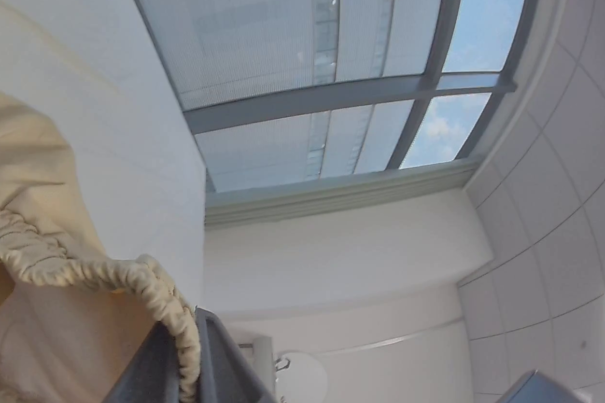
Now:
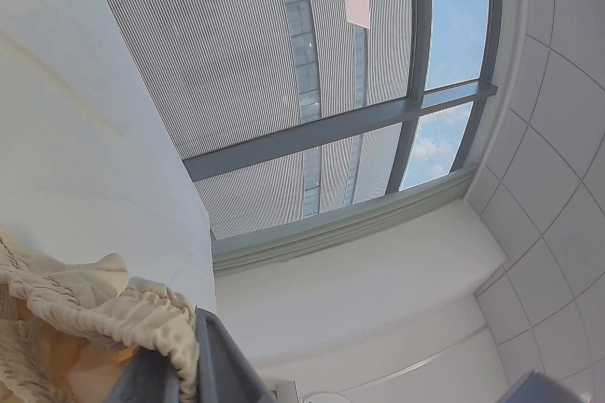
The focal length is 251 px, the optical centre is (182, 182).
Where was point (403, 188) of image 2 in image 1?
[405, 167]
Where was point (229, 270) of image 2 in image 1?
[220, 225]
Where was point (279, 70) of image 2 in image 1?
[295, 26]
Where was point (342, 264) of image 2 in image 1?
[334, 231]
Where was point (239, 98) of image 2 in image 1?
[250, 51]
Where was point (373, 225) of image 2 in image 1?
[371, 198]
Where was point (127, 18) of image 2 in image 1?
out of view
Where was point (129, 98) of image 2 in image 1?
[129, 45]
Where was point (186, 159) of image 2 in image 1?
[187, 111]
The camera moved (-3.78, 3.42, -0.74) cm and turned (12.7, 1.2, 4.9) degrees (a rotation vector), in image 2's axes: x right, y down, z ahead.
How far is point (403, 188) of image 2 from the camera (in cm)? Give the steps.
In image 1: (405, 167)
Lens distortion: too large to triangulate
Depth by eye: about 171.9 cm
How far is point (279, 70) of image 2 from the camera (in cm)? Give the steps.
In image 1: (295, 26)
Lens distortion: too large to triangulate
Depth by eye: about 122.7 cm
